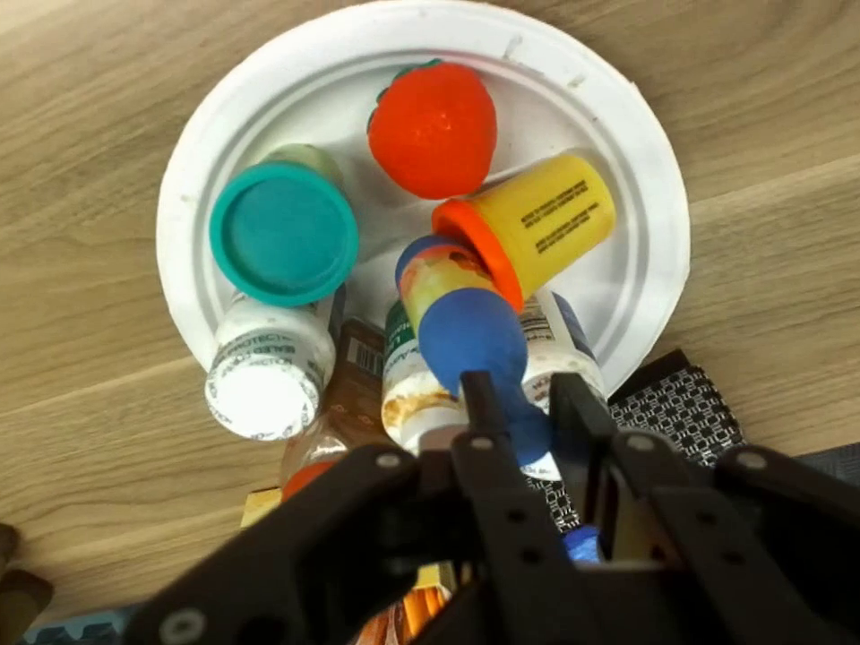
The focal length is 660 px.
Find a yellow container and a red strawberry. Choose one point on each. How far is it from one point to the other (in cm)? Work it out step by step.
Yellow container: pixel (558, 219), depth: about 23.0 cm
Red strawberry: pixel (434, 129), depth: about 21.8 cm
Offset in the image plane: about 5.2 cm
Depth offset = 23.0 - 21.8 = 1.2 cm
Straight-line distance = sqrt(offset in the image plane^2 + depth offset^2) = sqrt(5.2^2 + 1.2^2) = 5.3 cm
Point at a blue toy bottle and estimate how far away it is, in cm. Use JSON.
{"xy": [473, 336], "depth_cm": 18.8}
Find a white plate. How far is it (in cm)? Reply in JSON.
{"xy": [187, 214], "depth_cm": 25.9}
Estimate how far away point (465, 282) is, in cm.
20.8
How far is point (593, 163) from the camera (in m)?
0.259
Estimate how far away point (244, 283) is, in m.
0.232
